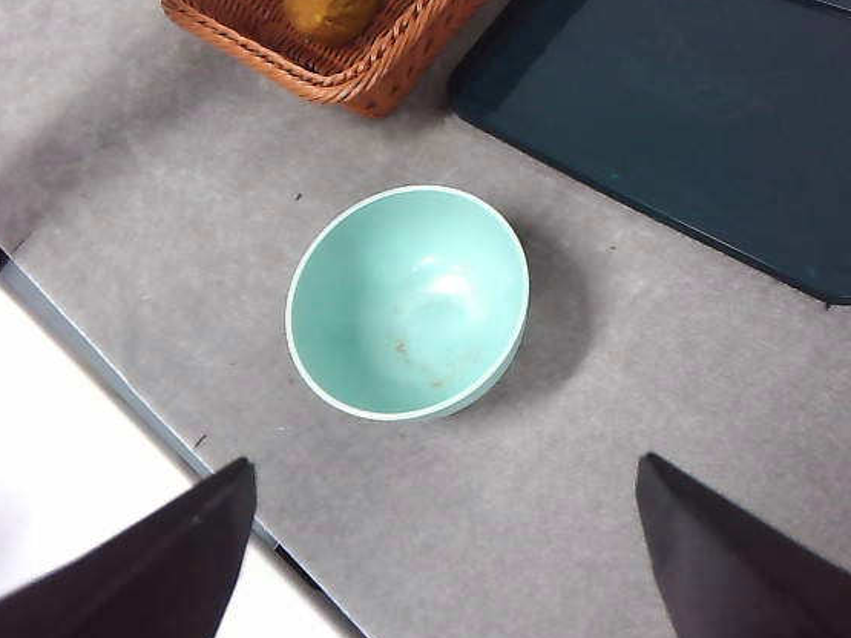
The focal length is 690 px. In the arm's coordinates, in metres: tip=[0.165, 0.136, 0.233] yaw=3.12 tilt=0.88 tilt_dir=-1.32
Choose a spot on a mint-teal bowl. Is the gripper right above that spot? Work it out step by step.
Mint-teal bowl: pixel (408, 298)
Going straight down, the gripper lands at: (591, 589)
Gap right in the picture ≈ -0.085 m
Gap up in the picture ≈ 0.148 m
Picture right, in the arm's axes = (cos(yaw), sin(yaw)) = (cos(3.12), sin(3.12)) = (-1.000, 0.022)
Picture up, in the arm's axes = (-sin(yaw), cos(yaw)) = (-0.022, -1.000)
Move = gap right · picture right + gap up · picture up = -0.085 · (-1.000, 0.022) + 0.148 · (-0.022, -1.000) = (0.082, -0.150) m
Target = tip + move = (0.165, 0.136) + (0.082, -0.150) = (0.247, -0.014) m
Distance to move = √(0.082² + (-0.150)²) = 0.171 m
Lined up (within 0.02 m)? 0.171 ≥ 0.02, so no
